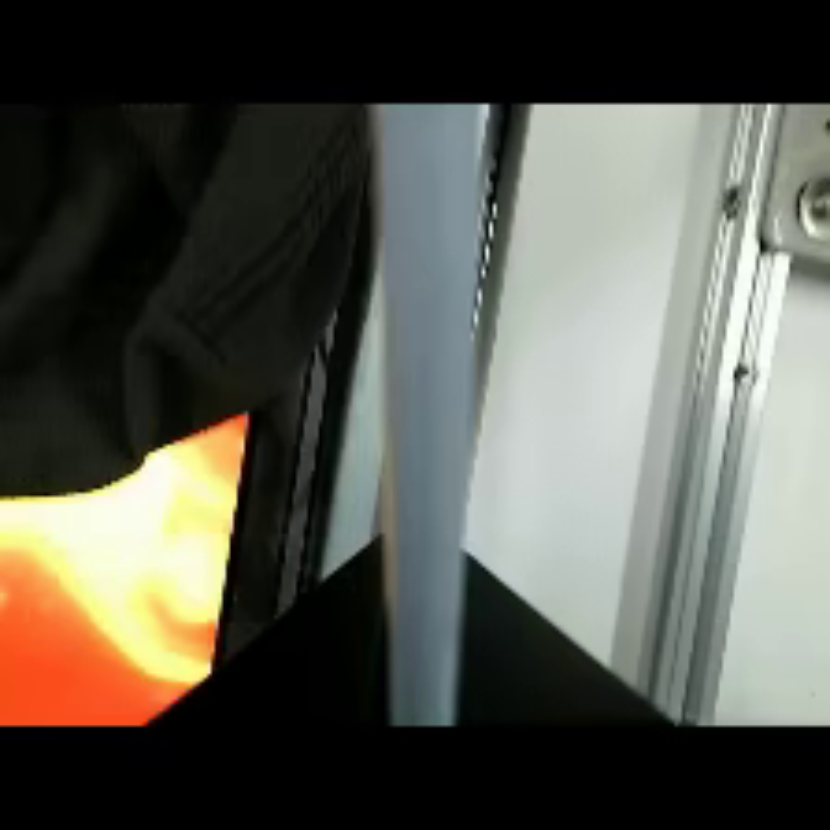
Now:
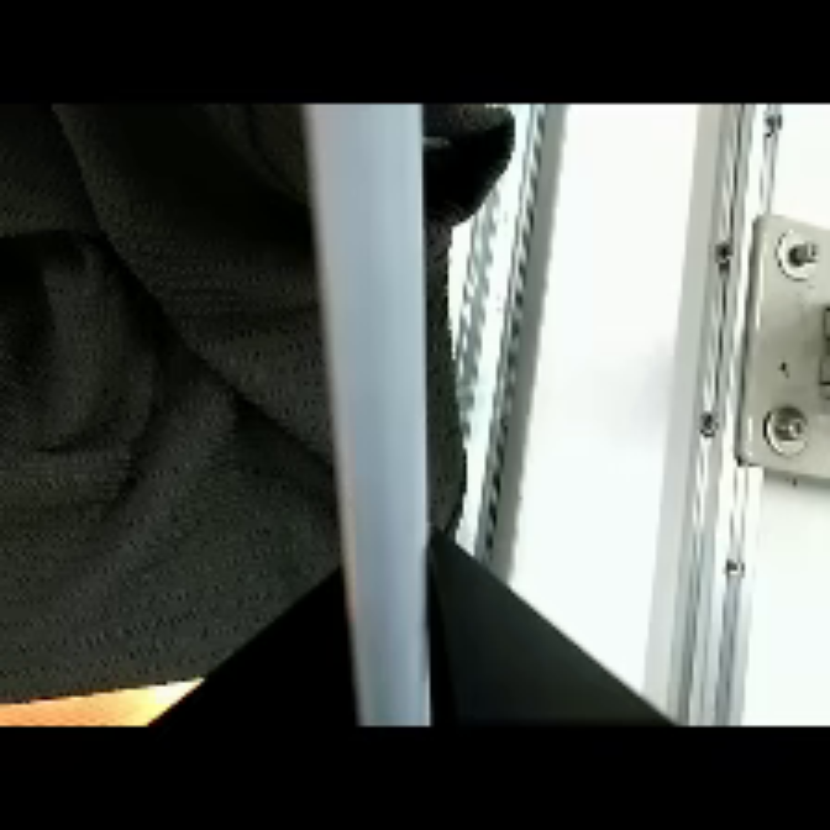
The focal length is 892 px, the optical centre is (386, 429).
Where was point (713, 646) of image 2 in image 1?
[715, 456]
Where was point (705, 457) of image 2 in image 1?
[725, 239]
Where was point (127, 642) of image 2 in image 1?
[44, 417]
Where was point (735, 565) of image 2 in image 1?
[747, 370]
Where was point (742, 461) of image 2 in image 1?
[767, 247]
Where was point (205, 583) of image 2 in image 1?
[130, 358]
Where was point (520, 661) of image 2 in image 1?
on the gripper
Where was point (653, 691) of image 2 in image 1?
[645, 503]
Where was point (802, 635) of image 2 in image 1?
[825, 452]
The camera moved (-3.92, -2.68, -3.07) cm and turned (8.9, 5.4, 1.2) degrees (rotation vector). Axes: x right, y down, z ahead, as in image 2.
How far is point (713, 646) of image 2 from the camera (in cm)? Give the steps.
Match in image 1: (715, 456)
Lens distortion: small
Without the rotation = (715, 456) rotated by (-8.9, -5.4, -1.2) degrees = (629, 588)
Disparity in x = 629 - 713 = -84 px
Pixels from centre = 629 - 386 = 243 px
Depth = (focal length · move right - pixels from centre · move ahead) / disparity = (892 · (-3.92) - 243 · (-3.07)) / (-84) = (-3496.64 - (-746.01)) / (-84) = -2750.63 / (-84) = 32.7 cm
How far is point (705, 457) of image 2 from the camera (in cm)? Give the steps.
Match in image 1: (725, 239)
Lens distortion: small
Without the rotation = (725, 239) rotated by (-8.9, -5.4, -1.2) degrees = (623, 378)
Disparity in x = 623 - 705 = -82 px
Pixels from centre = 623 - 386 = 237 px
Depth = (focal length · move right - pixels from centre · move ahead) / disparity = (892 · (-3.92) - 237 · (-3.07)) / (-82) = (-3496.64 - (-727.59)) / (-82) = -2769.05 / (-82) = 33.8 cm
